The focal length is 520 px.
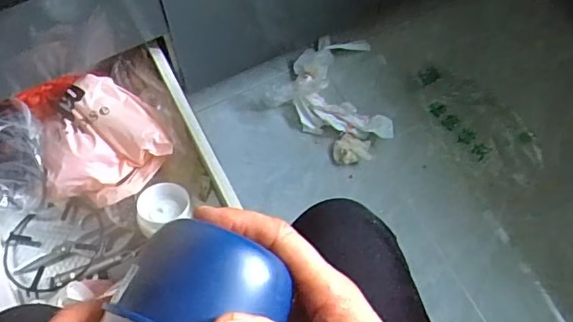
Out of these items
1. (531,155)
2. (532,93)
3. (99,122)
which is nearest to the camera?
(99,122)

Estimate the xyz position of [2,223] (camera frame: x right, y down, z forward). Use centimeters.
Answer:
(-47.2, 10.4, 86.8)

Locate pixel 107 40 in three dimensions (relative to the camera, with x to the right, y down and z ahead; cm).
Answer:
(-29.9, -20.2, 87.3)

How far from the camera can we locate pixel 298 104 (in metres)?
1.093

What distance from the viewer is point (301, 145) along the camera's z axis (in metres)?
1.098

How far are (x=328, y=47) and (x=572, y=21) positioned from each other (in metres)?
0.562

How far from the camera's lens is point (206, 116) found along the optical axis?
3.569 ft

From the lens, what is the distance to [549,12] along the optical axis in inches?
48.84

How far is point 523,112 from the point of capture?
1258 millimetres

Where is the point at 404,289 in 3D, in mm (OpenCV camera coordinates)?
(102, 112, 455)

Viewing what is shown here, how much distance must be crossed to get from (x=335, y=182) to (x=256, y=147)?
179mm

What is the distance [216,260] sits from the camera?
25.5 centimetres

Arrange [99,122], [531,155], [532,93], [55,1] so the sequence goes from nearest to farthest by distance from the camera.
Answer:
[99,122] < [55,1] < [531,155] < [532,93]

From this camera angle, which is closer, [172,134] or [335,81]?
[172,134]

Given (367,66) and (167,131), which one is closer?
(167,131)

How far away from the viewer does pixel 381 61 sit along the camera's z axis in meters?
1.166

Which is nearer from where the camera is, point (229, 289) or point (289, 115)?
point (229, 289)

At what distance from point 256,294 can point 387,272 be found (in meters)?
0.215

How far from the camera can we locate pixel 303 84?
1.089m

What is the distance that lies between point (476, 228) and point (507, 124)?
0.720 feet

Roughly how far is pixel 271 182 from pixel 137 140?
311mm

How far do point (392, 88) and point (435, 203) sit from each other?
0.280 m

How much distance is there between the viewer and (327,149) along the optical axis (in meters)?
1.096
